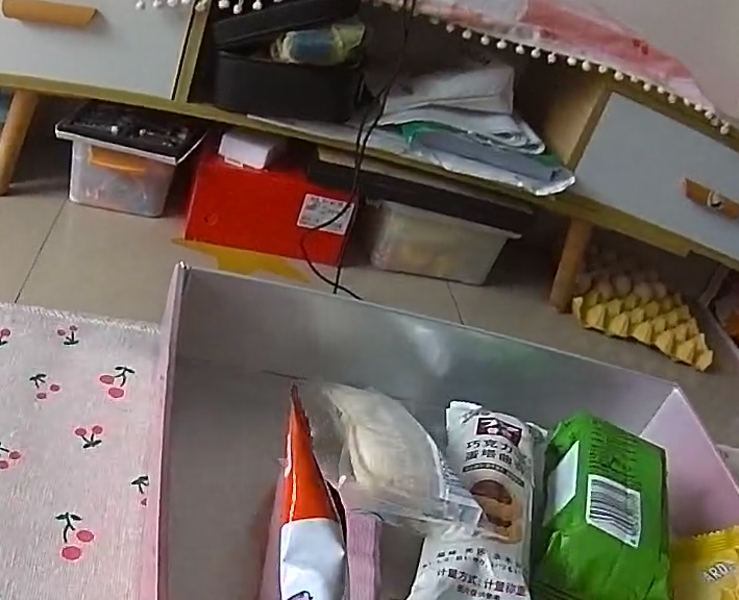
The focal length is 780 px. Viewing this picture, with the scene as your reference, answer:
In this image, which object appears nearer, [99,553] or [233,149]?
[99,553]

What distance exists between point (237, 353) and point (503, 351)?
11.5 cm

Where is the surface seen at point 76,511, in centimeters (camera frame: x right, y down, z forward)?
(-9.5, 6.7, 23.3)

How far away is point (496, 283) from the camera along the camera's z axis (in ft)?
4.040

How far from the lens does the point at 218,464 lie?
0.272 metres

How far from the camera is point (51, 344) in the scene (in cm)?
29.8

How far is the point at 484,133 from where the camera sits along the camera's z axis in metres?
1.026

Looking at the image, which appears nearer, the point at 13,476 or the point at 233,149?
the point at 13,476

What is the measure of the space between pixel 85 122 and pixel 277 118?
25.3 cm

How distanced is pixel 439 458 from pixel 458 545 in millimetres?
28

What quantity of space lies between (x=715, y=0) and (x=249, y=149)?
0.847 meters

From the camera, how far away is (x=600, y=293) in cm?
127.2

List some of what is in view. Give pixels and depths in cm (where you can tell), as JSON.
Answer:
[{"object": "pink box", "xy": [222, 334], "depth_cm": 30.7}, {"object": "orange-white packet", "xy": [308, 574]}]

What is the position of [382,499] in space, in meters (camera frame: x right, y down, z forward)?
(0.004, 0.060, 0.229)

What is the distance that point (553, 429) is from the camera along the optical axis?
330 millimetres

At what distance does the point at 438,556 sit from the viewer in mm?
227

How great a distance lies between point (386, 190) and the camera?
1053 mm

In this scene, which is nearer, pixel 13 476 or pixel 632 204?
pixel 13 476
